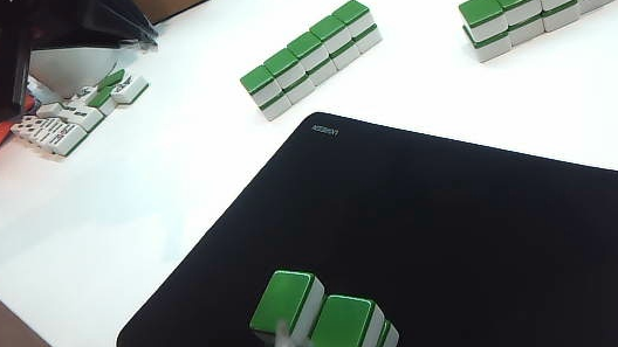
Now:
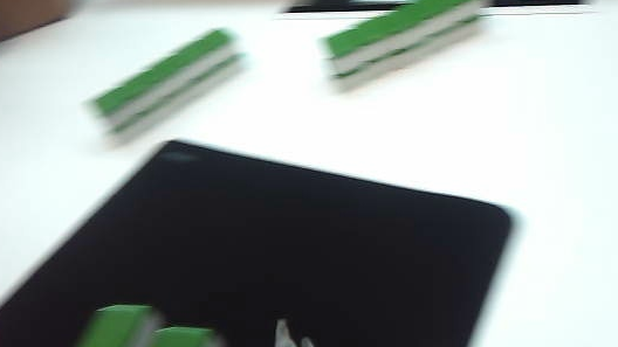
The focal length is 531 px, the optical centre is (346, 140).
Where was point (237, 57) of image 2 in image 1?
[373, 29]
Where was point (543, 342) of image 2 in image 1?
out of view
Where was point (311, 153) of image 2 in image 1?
[455, 124]
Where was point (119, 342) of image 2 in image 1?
[295, 304]
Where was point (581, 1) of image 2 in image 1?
out of view
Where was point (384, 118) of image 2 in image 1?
[532, 86]
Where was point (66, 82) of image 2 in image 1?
[216, 60]
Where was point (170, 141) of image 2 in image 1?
[316, 114]
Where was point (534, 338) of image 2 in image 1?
out of view
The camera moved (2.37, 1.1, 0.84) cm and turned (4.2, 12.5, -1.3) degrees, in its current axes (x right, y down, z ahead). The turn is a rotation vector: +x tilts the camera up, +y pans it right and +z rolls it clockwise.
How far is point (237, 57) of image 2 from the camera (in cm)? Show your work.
In image 1: (373, 29)
Lens distortion: small
Without the rotation = (373, 29) rotated by (-4.2, -12.5, 1.3) degrees = (259, 67)
Shift in x = 259 - 237 = 22 px
Pixels from centre = 259 - 346 = -87 px
Depth = (focal length × move right - pixels from centre × move ahead) / shift = (531 × 2.37 - (-87) × 0.84) / 22 = (1258.47 - (-73.08)) / 22 = 1331.55 / 22 = 60.5 cm
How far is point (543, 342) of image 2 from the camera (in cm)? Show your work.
In image 1: out of view, so can't triangulate
Estimated depth ≈ 30.2 cm
